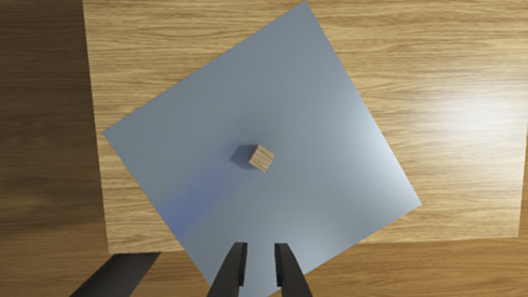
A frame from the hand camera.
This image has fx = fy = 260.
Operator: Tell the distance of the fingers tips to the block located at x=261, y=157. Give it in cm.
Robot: Around 28.8 cm
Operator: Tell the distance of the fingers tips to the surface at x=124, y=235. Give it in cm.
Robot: Around 42.0 cm
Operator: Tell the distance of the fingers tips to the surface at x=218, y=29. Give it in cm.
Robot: Around 38.5 cm
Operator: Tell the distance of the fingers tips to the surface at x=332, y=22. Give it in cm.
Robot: Around 40.4 cm
